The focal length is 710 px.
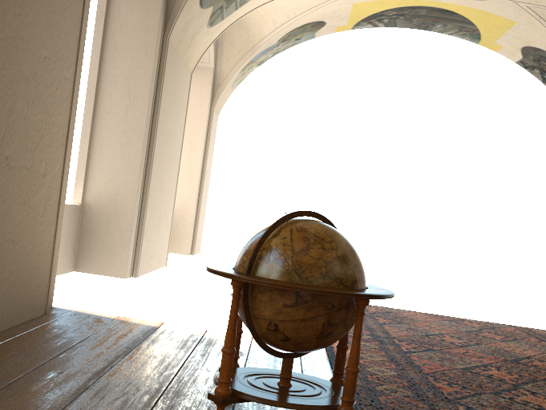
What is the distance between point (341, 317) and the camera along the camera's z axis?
4.49 m

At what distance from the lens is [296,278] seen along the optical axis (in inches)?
173

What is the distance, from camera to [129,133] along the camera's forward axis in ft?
39.1

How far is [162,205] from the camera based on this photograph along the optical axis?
14.0 metres

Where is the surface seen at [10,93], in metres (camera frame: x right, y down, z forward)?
(-2.21, -0.94, 5.93)

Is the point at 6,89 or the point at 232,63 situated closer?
the point at 6,89

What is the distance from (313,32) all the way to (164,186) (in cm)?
908

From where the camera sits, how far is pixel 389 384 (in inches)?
249

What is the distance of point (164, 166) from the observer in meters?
13.7

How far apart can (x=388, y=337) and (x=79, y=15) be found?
543cm

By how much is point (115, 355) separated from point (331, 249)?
98.9 inches

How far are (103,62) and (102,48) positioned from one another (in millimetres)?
230

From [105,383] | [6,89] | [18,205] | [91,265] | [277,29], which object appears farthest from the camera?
[277,29]

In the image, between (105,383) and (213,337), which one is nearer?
(105,383)

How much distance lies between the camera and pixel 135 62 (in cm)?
1194

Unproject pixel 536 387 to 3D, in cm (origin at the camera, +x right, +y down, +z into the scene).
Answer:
(265, 184, 721)

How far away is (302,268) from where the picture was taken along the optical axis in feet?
14.5

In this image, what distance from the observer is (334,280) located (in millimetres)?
4436

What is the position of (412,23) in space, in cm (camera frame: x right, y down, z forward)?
(403, -524, 2125)

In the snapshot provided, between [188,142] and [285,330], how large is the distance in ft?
51.6

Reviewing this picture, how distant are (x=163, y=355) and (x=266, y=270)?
2291 millimetres

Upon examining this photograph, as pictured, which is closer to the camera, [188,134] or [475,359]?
[475,359]

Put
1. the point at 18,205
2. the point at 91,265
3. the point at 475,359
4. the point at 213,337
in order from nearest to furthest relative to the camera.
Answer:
1. the point at 18,205
2. the point at 213,337
3. the point at 475,359
4. the point at 91,265
